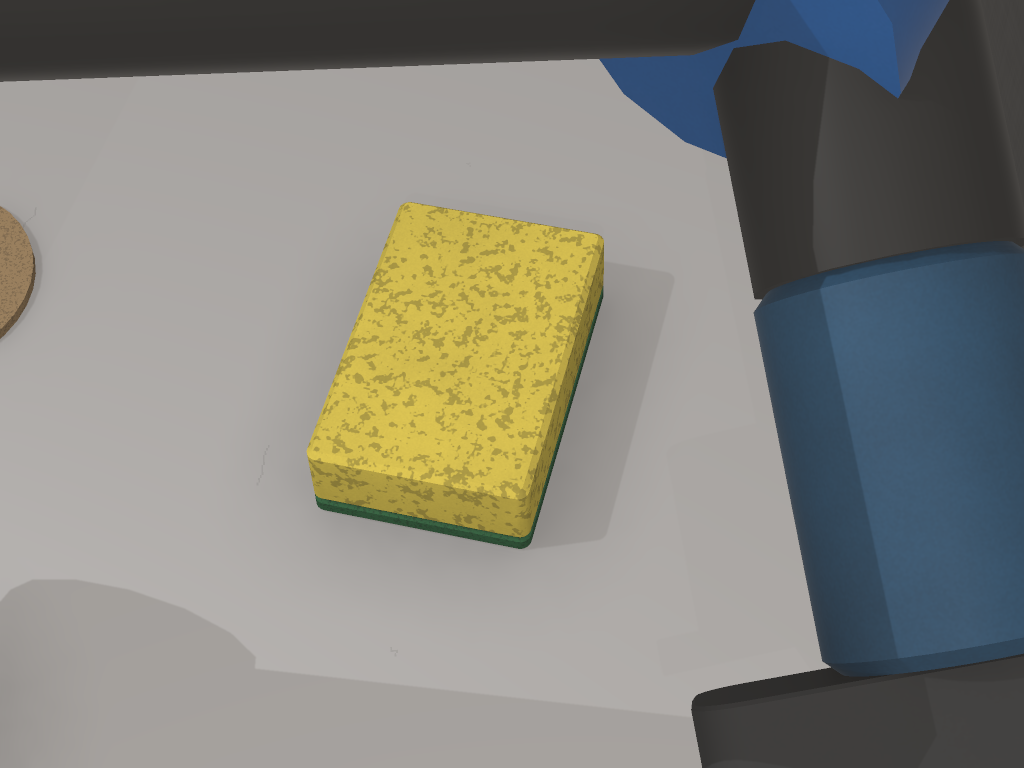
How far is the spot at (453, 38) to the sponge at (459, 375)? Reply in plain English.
They're about 0.333 m apart.
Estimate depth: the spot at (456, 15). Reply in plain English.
I'd estimate 0.338 m.
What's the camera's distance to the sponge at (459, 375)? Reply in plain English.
Approximately 0.673 m.
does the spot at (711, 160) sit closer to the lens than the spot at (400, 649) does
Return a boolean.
false
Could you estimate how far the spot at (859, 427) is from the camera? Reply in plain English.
Roughly 0.362 m.
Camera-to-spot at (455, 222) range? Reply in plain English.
That's 0.713 m.
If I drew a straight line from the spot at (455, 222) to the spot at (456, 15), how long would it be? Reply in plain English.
About 0.374 m, straight-line.
